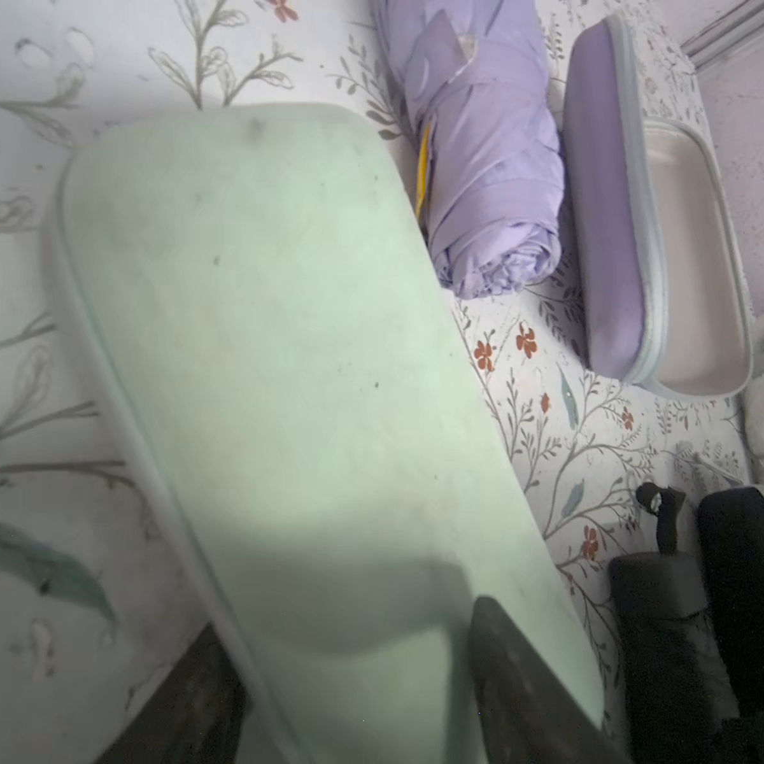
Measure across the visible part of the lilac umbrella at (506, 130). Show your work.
Real span ≈ 4.4 cm
Endpoints: (429, 149), (553, 119)
Apparent span = √((553 − 429)² + (149 − 119)²) = 128 px
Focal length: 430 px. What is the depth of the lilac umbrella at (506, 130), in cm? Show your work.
Distance = focal length × real span / apparent span = 430 × 4.4 / 128 = 14.8 cm
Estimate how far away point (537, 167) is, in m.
0.144
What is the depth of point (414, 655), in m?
0.087
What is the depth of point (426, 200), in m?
0.158
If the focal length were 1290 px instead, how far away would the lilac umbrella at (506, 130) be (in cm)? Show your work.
Distance = focal length × real span / apparent span = 1290 × 4.4 / 128 = 44.3 cm
